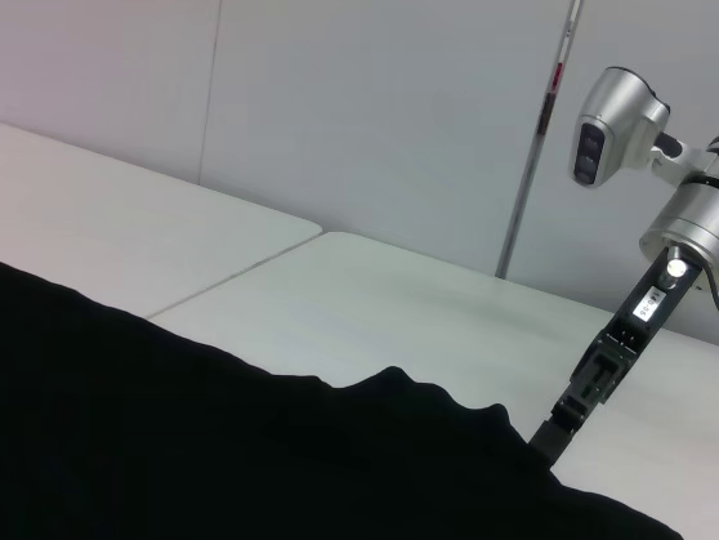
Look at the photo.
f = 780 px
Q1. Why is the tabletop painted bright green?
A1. It isn't green; it's white.

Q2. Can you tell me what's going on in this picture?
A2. A silver and black robot arm reaches down from the right toward dark, rumpled material in front of a pale work surface and wall panels.

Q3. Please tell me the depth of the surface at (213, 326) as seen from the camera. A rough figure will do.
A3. 60cm

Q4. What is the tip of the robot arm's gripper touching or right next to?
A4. The black cloth-like material

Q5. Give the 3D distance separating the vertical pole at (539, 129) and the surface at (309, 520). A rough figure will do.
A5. 54cm

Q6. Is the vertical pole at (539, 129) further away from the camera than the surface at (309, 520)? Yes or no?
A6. yes

